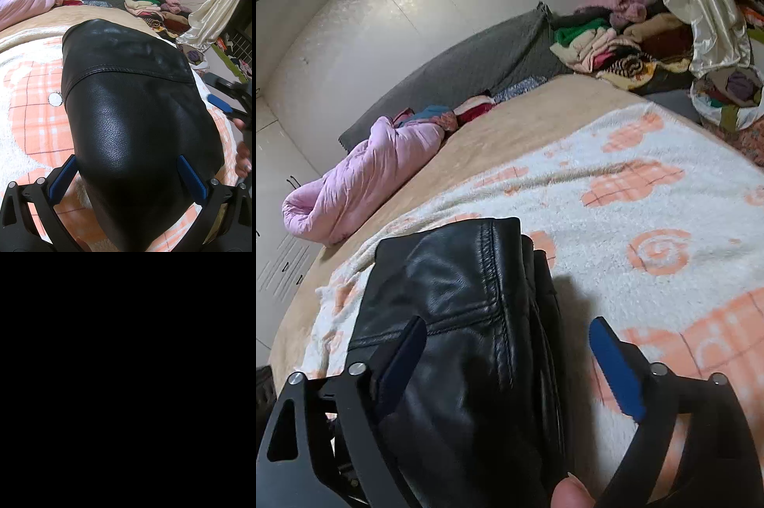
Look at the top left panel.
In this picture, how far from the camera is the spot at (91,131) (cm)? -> 8.6 centimetres
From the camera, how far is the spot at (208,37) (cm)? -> 97.1 centimetres
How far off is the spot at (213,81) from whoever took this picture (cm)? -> 12.1 centimetres
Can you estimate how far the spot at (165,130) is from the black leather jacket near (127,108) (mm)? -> 40 millimetres
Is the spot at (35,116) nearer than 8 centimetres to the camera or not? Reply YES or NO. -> NO
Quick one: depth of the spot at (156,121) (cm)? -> 10.3 centimetres
